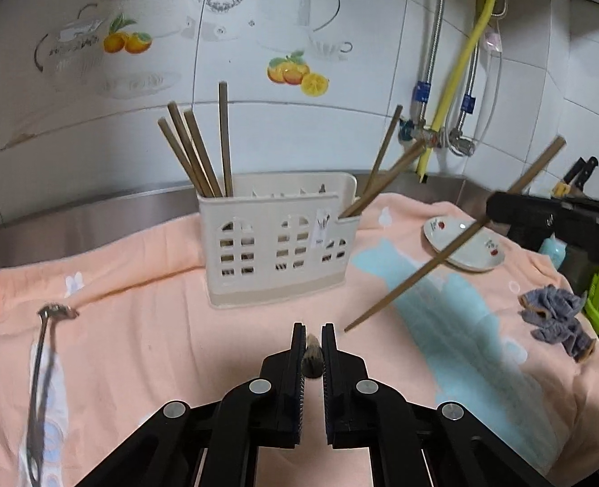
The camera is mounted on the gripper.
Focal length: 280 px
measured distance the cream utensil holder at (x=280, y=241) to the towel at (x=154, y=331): 18 cm.
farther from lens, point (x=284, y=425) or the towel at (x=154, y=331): The towel at (x=154, y=331).
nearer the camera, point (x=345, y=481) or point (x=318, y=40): Point (x=345, y=481).
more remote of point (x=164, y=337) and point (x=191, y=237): Point (x=191, y=237).
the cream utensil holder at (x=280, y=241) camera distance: 30 cm.
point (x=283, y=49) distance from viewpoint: 32 cm.
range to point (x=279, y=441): 6 cm.
